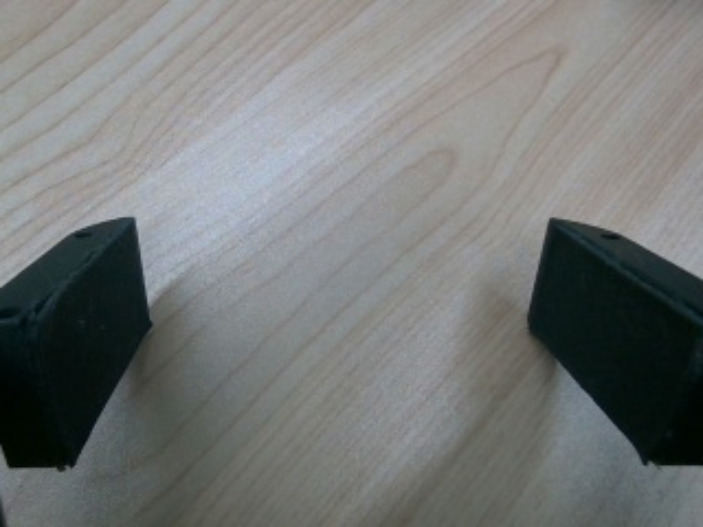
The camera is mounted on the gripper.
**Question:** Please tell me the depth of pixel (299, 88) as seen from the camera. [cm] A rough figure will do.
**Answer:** 12

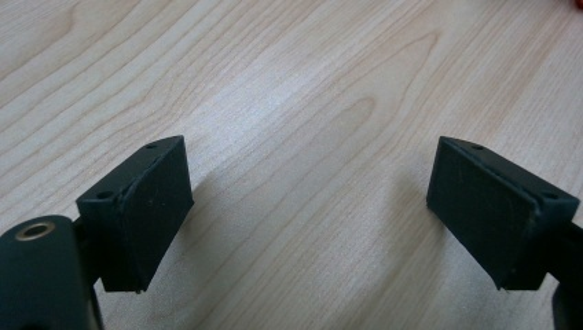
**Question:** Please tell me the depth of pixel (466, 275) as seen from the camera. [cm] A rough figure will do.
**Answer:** 9

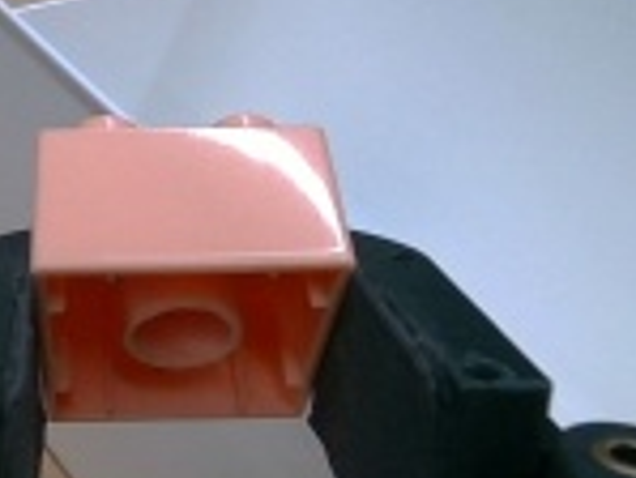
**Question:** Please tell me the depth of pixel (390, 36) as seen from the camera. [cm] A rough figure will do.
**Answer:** 35

